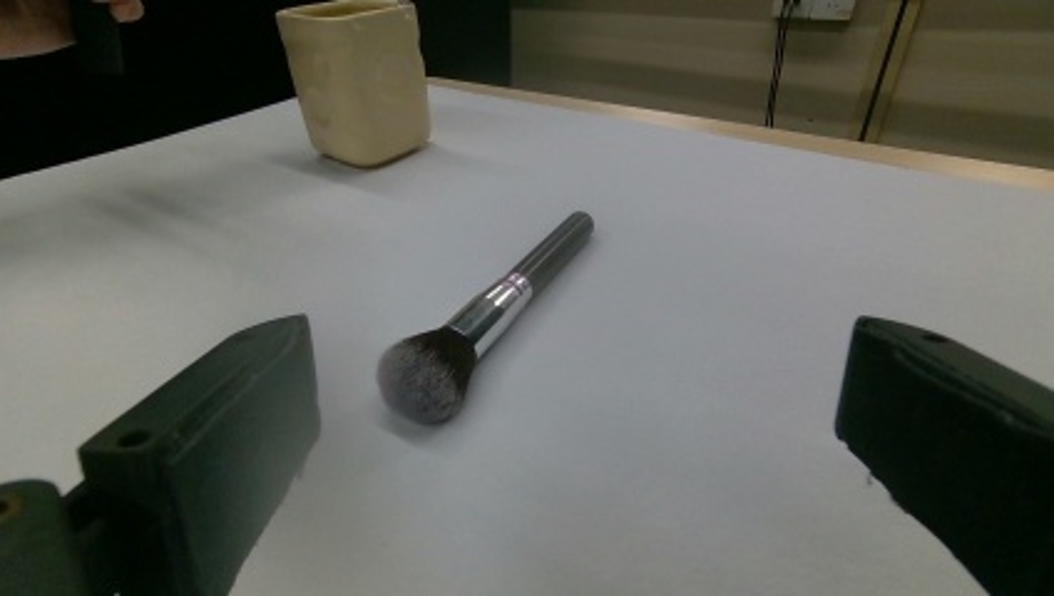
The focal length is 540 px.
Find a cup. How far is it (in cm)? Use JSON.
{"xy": [349, 38], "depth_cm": 36.5}
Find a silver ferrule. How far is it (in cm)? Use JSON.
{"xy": [488, 314], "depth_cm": 23.6}
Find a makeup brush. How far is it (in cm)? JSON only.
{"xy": [426, 366], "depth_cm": 19.9}
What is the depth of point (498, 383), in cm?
22.4
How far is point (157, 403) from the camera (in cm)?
6.2
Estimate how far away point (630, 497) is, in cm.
17.7
